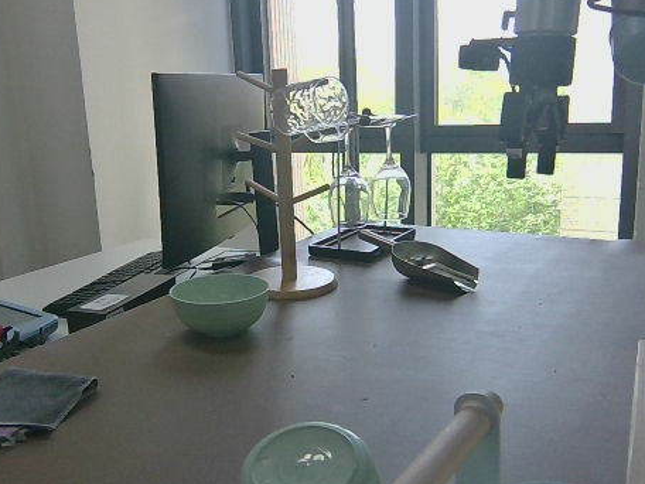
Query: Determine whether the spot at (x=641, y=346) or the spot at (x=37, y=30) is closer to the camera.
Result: spot at (x=641, y=346)
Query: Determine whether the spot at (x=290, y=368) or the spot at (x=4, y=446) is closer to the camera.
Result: spot at (x=4, y=446)
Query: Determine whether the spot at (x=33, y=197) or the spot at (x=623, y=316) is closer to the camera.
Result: spot at (x=623, y=316)
